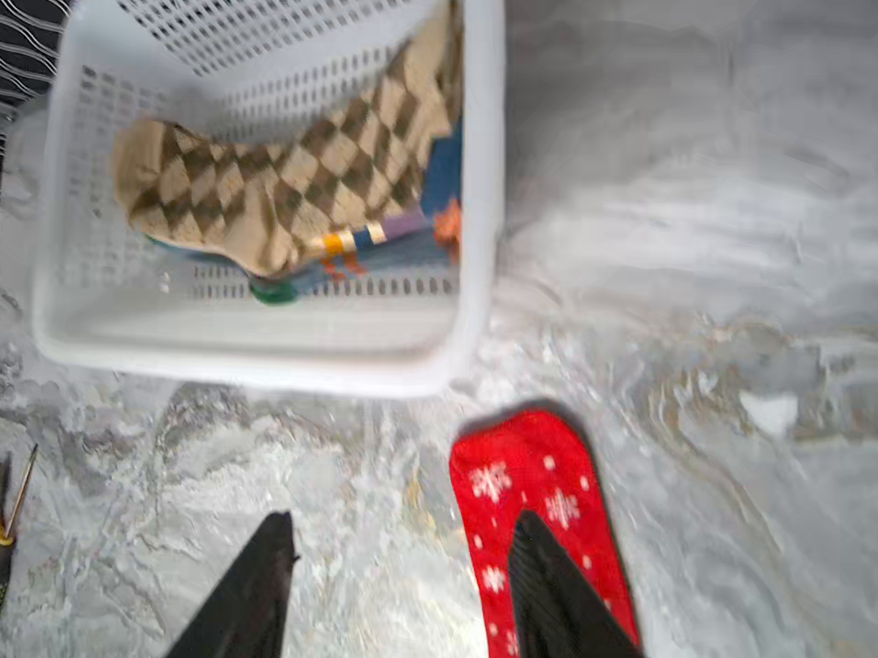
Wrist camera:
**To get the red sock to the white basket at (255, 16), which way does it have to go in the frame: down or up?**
up

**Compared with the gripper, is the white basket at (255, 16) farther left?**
yes

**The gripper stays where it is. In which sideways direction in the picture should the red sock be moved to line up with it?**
left

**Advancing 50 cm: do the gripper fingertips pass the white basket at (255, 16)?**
yes

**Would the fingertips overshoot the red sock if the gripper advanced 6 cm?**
no

